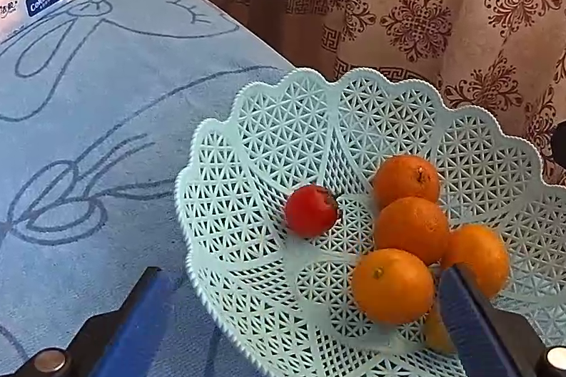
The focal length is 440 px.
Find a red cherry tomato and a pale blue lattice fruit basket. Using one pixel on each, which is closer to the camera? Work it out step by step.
Red cherry tomato: at (311, 207), depth: about 22.6 cm
Pale blue lattice fruit basket: at (275, 291), depth: about 20.3 cm
Comparison: 20.3 < 22.6
Closer: pale blue lattice fruit basket
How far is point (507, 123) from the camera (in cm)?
60.3
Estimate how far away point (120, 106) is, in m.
0.286
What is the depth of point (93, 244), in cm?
20.9
